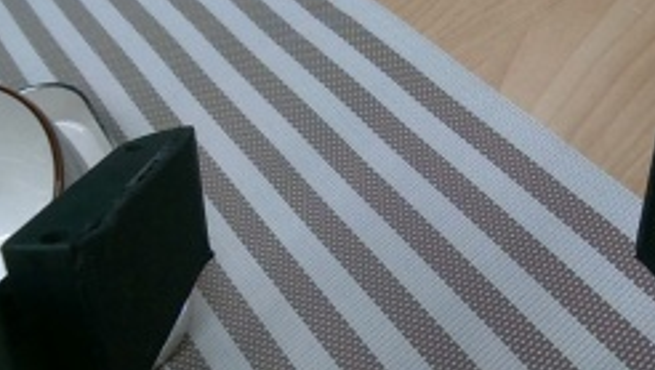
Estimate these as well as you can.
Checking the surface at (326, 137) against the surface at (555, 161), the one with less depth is the surface at (555, 161).
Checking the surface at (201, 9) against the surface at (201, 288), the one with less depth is the surface at (201, 288).
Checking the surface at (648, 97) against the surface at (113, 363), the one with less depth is the surface at (113, 363).
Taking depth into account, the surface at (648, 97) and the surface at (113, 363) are 8.4 inches apart.
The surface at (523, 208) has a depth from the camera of 8.0 inches.
